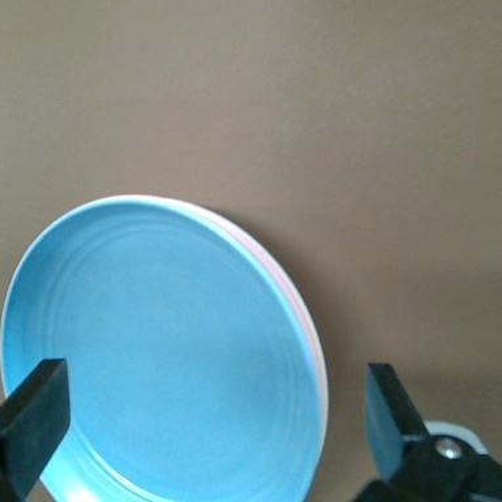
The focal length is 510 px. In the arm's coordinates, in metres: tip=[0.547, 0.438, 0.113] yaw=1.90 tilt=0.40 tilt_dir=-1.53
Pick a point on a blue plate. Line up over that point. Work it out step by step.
Blue plate: at (197, 381)
Where the gripper would land: (299, 312)
Error right in the picture ~ -0.066 m
Error up in the picture ~ -0.049 m
Picture right, in the arm's axes = (cos(yaw), sin(yaw)) = (cos(1.90), sin(1.90)) = (-0.323, 0.946)
Picture up, in the arm's axes = (-sin(yaw), cos(yaw)) = (-0.946, -0.323)
Move = error right * picture right + error up * picture up = -0.066 * (-0.323, 0.946) + (-0.049) * (-0.946, -0.323) = (0.068, -0.047) m
New position = tip + move = (0.547, 0.438) + (0.068, -0.047) = (0.615, 0.391) m
Distance to move = sqrt(0.068**2 + (-0.047)**2) = 0.083 m
Already lined up (within 0.02 m)? 0.083 >= 0.02, so no
